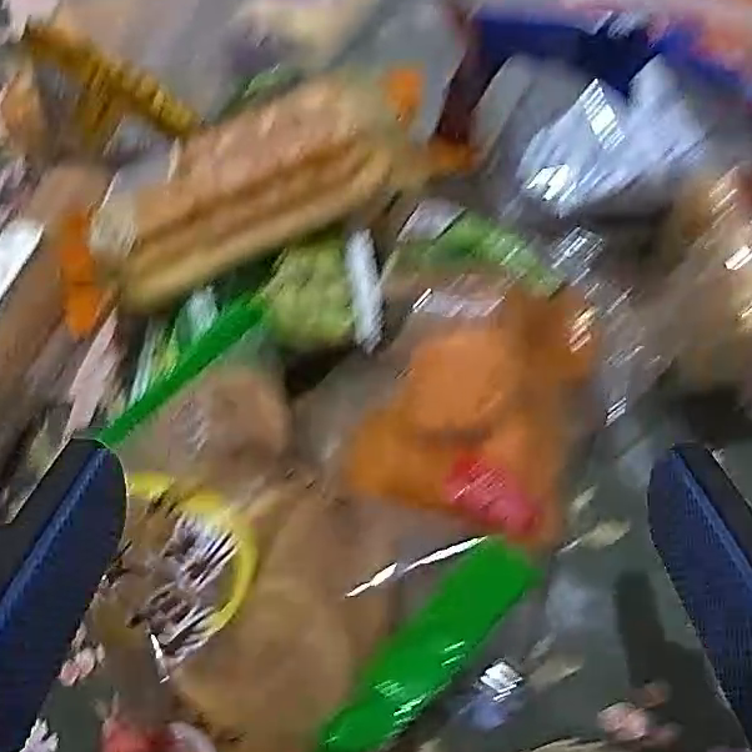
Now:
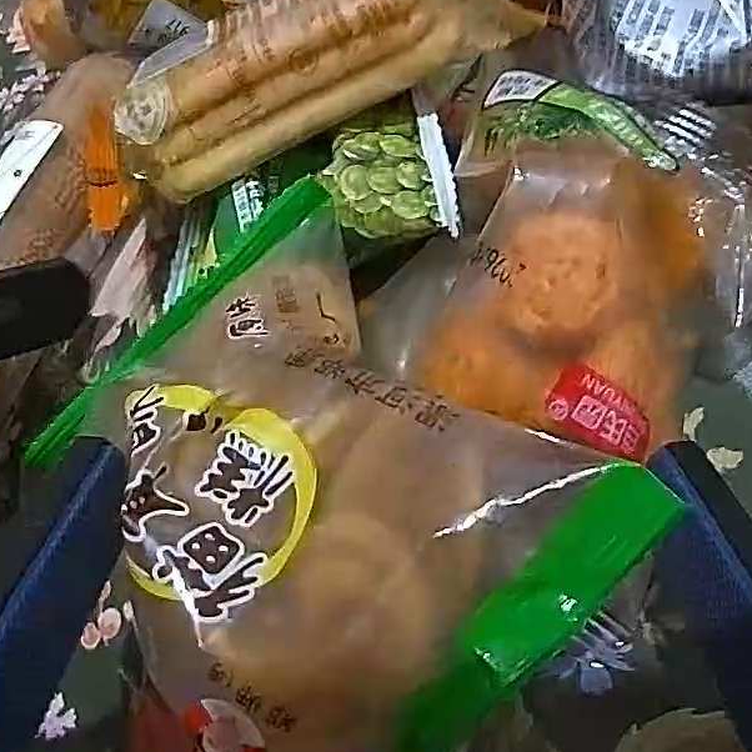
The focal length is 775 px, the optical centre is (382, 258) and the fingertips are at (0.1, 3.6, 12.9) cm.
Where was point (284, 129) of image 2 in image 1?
[235, 249]
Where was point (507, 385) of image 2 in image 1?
[410, 472]
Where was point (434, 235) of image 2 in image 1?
[354, 347]
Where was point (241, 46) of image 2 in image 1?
[198, 178]
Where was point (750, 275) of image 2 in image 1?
[622, 379]
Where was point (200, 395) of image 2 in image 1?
[159, 481]
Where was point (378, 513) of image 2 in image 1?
[303, 576]
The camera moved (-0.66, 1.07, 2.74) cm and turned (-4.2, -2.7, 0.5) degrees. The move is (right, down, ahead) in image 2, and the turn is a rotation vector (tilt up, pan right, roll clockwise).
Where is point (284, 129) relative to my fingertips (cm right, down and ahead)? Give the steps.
In image 1: (235, 249)
Lens distortion: small
Corrected for the turn = (235, 249) rotated by (4.2, 2.7, -0.5) degrees = (272, 193)
Shift in y = 193 - 129 = 64 px
Pixels from centre = 193 - 258 = -65 px
Depth = (focal length * move down - pixels from centre * move ahead) / shift = (775 * 1.07 - (-65) * 2.74) / 64 = (829.25 - (-178.1)) / 64 = 1007.35 / 64 = 15.7 cm
Right of the camera = (x - centre x) * depth / focal length = (284 - 382) * 15.7 / 775 = -2.0 cm
Down from the camera = (y - centre y) * depth / focal length = (129 - 258) * 15.7 / 775 = -2.6 cm
From the fingertips = (right, down, depth) - fingertips = (-2.0, -2.6, 15.7) - (0.1, 3.6, 12.9) = (-2.1, -6.2, 2.8) cm
Between the fingers? no
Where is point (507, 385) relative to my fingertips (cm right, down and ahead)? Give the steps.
In image 1: (410, 472)
Lens distortion: small
Corrected for the turn = (410, 472) rotated by (4.2, 2.7, -0.5) degrees = (447, 412)
Shift in x = 447 - 507 = -60 px
Pixels from centre = 447 - 382 = 65 px
Depth = (focal length * move right - pixels from centre * move ahead) / shift = (775 * (-0.66) - 65 * 2.74) / (-60) = (-511.5 - 178.1) / (-60) = -689.6 / (-60) = 11.5 cm
Right of the camera = (x - centre x) * depth / focal length = (507 - 382) * 11.5 / 775 = 1.9 cm
Down from the camera = (y - centre y) * depth / focal length = (385 - 258) * 11.5 / 775 = 1.9 cm
From the fingertips = (right, down, depth) - fingertips = (1.9, 1.9, 11.5) - (0.1, 3.6, 12.9) = (1.8, -1.7, -1.4) cm
Between the fingers? no
